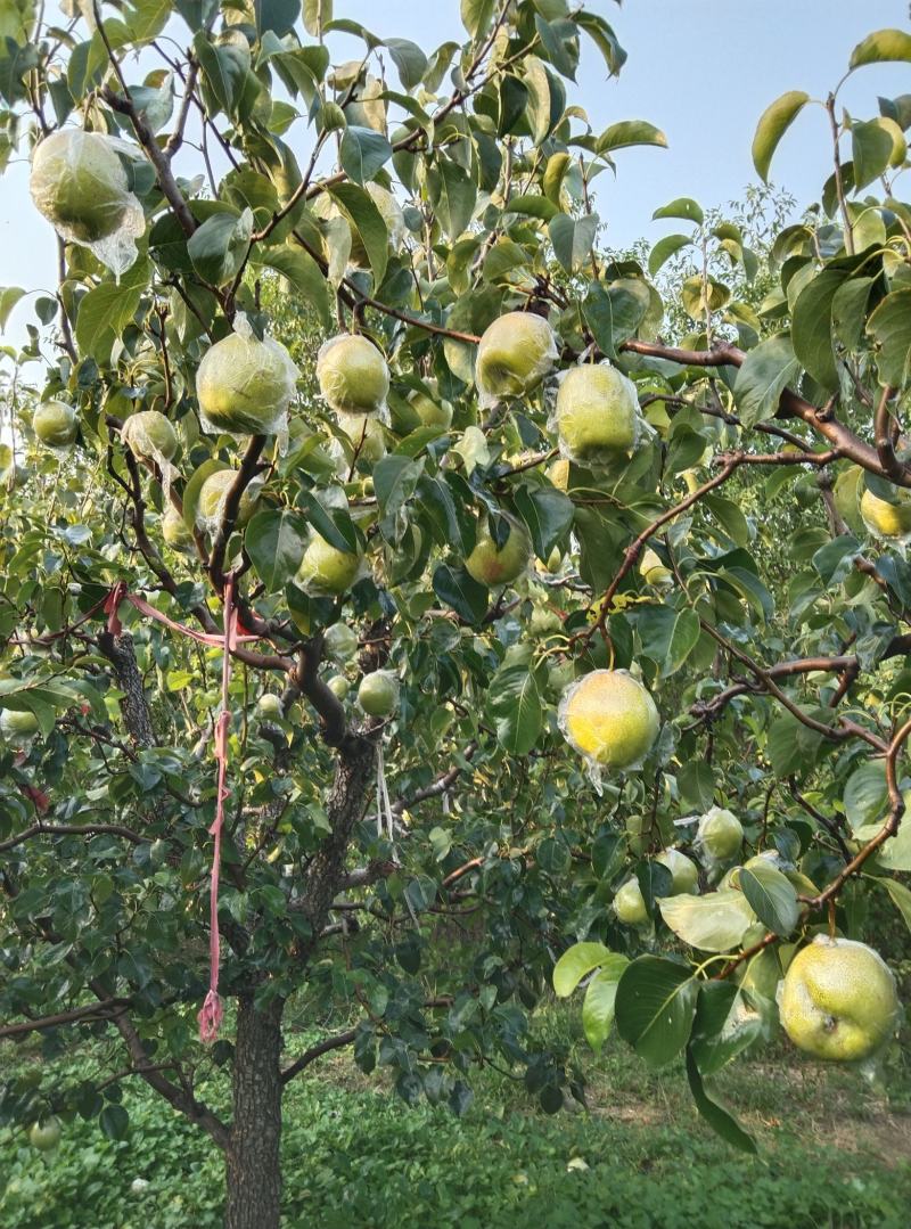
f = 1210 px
I'm curious how wide the green leaf at x=817, y=327 is.
=> approximately 0.069 m
